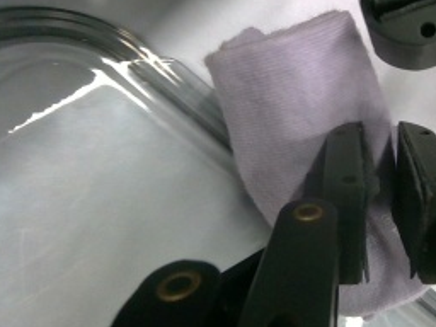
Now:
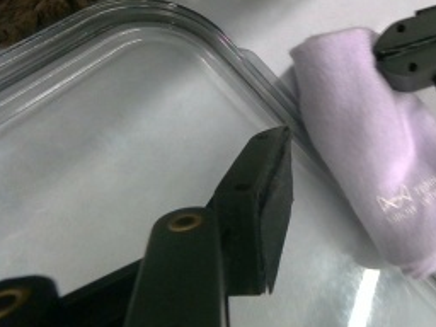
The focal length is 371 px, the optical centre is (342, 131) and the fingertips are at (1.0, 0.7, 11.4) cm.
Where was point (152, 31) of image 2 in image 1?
[41, 47]
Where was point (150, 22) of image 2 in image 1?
[38, 37]
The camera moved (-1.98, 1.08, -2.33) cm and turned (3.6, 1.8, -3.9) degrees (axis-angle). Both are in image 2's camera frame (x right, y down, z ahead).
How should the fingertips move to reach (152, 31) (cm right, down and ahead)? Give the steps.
Same point in image 1: (41, 47)
Lens distortion: small
Corrected for the turn = (41, 47) rotated by (-3.6, -1.8, 3.9) degrees = (31, 49)
Parallax in x = 31 - 152 = -121 px
Pixels from centre = 31 - 342 = -311 px
Depth = (focal length * move right - pixels from centre * move ahead) / parallax = (371 * (-1.98) - (-311) * (-2.33)) / (-121) = (-734.58 - 724.63) / (-121) = -1459.21 / (-121) = 12.1 cm
Right of the camera = (x - centre x) * depth / focal length = (152 - 342) * 12.1 / 371 = -6.2 cm
Down from the camera = (y - centre y) * depth / focal length = (31 - 131) * 12.1 / 371 = -3.3 cm
From the fingertips = (right, down, depth) - fingertips = (-6.2, -3.3, 12.1) - (1.0, 0.7, 11.4) = (-7.2, -4.0, 0.7) cm
If I closed now, would that point be between the fingertips? no
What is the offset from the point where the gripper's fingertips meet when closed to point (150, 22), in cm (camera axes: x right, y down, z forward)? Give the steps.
Same point in image 1: (38, 37)
Lens distortion: small
Corrected for the turn = (38, 37) rotated by (-3.6, -1.8, 3.9) degrees = (30, 38)
Parallax in x = 30 - 150 = -120 px
Pixels from centre = 30 - 342 = -312 px
Depth = (focal length * move right - pixels from centre * move ahead) / parallax = (371 * (-1.98) - (-312) * (-2.33)) / (-120) = (-734.58 - 726.96) / (-120) = -1461.54 / (-120) = 12.2 cm
Right of the camera = (x - centre x) * depth / focal length = (150 - 342) * 12.2 / 371 = -6.3 cm
Down from the camera = (y - centre y) * depth / focal length = (22 - 131) * 12.2 / 371 = -3.6 cm
From the fingertips = (right, down, depth) - fingertips = (-6.3, -3.6, 12.2) - (1.0, 0.7, 11.4) = (-7.3, -4.3, 0.8) cm
If I closed now, would that point be between the fingertips? no
